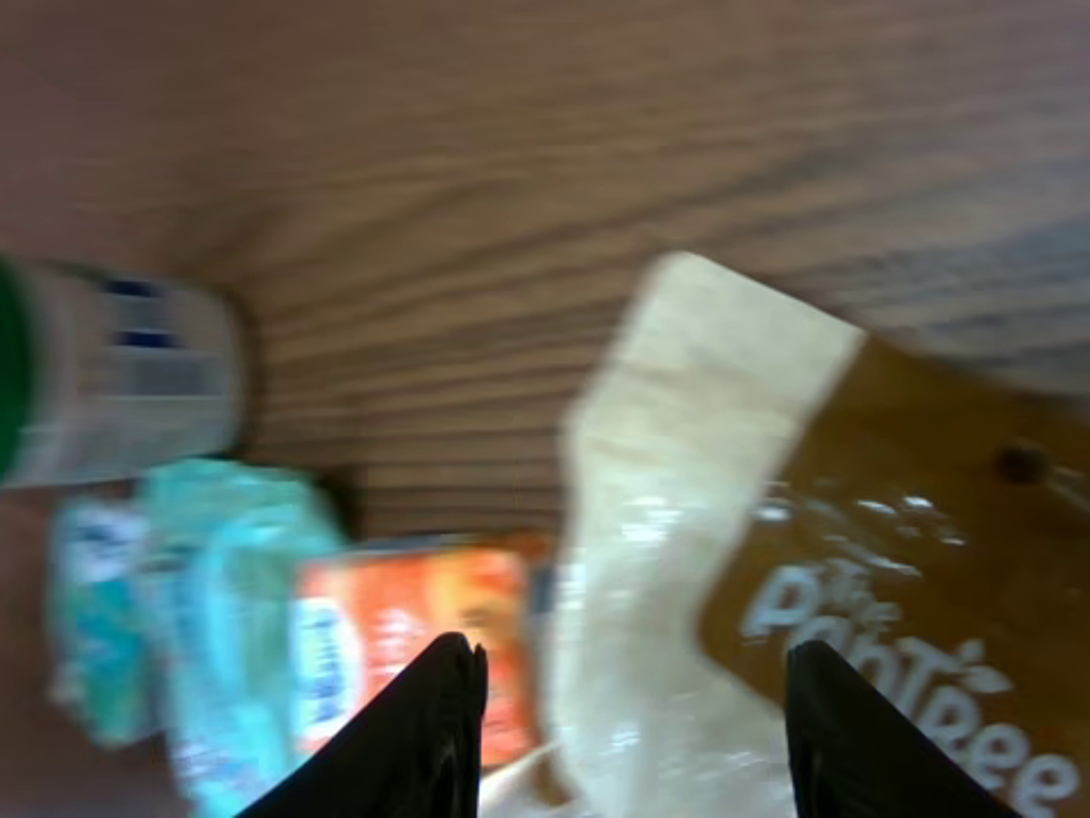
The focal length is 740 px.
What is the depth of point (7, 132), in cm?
32.5
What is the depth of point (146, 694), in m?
0.238
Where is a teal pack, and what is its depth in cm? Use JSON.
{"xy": [241, 521], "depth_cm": 20.4}
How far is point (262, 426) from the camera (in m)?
0.245
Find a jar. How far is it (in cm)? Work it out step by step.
Pixel: (85, 355)
Edge pixels: (88, 266), (88, 480)
Size in the image = 480 - 266 = 214 px
Physical size: about 6.1 cm
Depth = focal length * physical size / size in the image = 740 * 6.1 / 214 = 21.1 cm
